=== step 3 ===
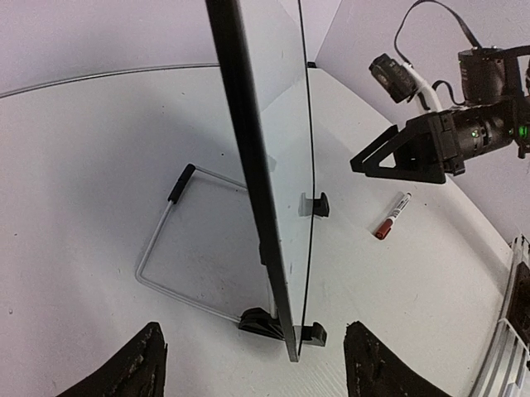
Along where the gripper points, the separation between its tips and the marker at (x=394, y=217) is 26 cm.
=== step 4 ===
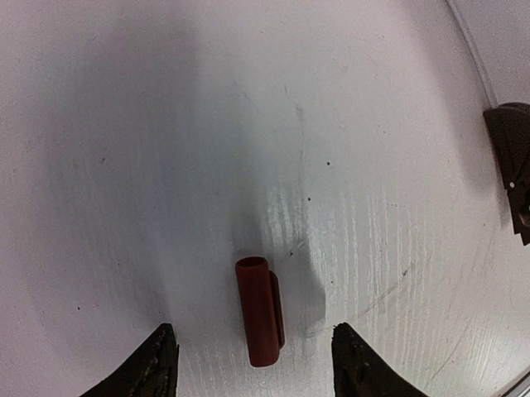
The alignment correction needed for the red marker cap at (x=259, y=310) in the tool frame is 0 cm right and 1 cm up.
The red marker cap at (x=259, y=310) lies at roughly 9 cm from the camera.
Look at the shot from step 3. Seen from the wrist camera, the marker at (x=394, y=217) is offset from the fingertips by 20 cm right.
